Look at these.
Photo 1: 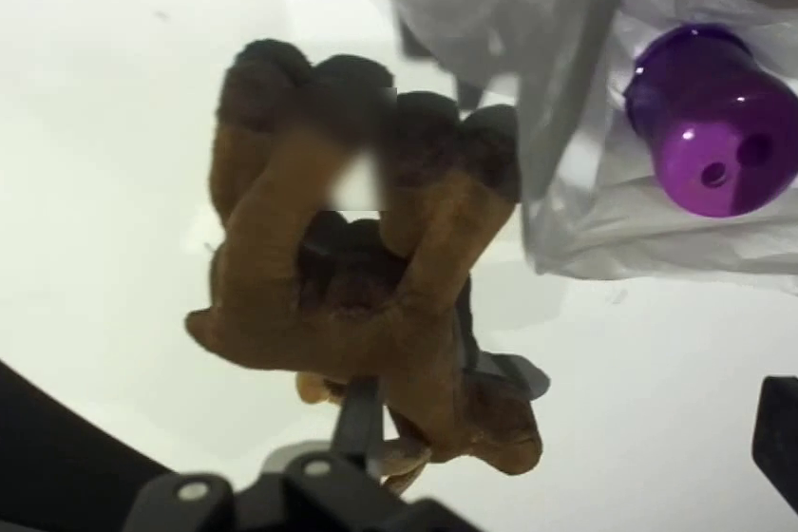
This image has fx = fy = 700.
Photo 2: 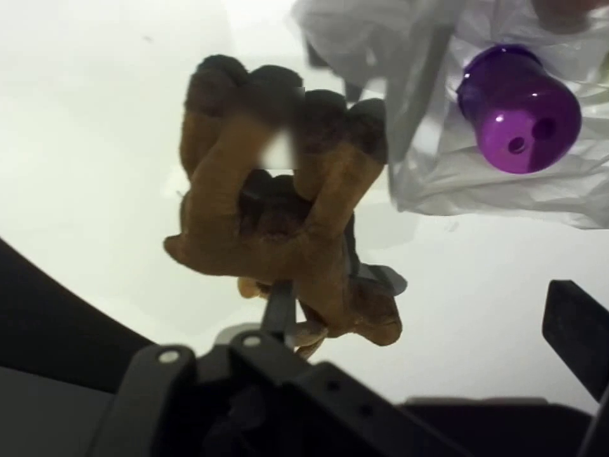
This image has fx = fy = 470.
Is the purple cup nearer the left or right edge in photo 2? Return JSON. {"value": "right"}
